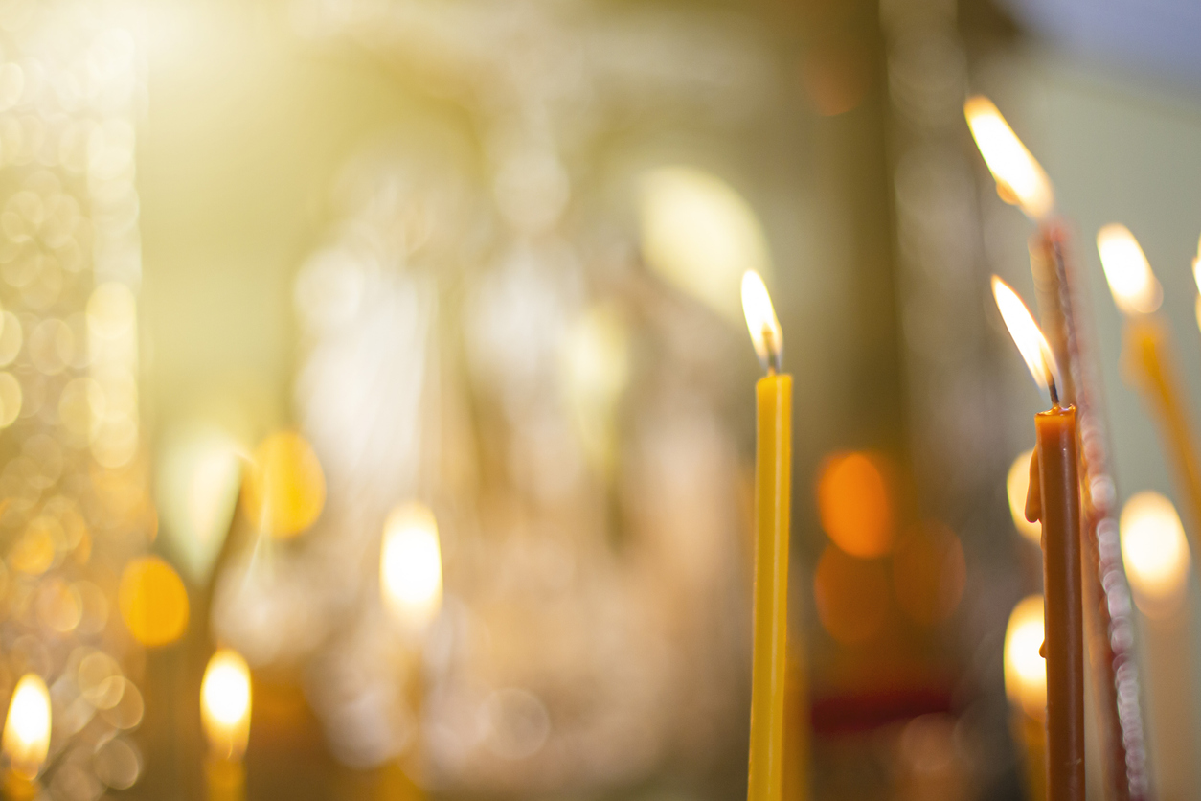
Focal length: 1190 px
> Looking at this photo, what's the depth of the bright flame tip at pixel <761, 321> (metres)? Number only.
0.228
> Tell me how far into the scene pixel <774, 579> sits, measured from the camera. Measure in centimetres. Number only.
20.7
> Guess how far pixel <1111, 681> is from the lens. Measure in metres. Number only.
0.217
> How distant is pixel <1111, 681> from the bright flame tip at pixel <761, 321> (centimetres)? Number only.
9.1
